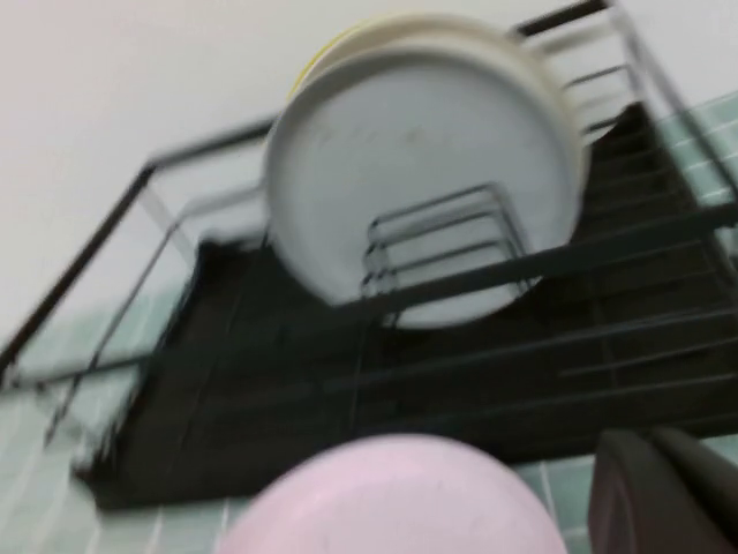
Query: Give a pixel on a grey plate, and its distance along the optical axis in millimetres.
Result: (404, 149), 443mm
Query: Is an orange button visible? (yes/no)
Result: No
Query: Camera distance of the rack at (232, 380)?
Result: Around 522mm
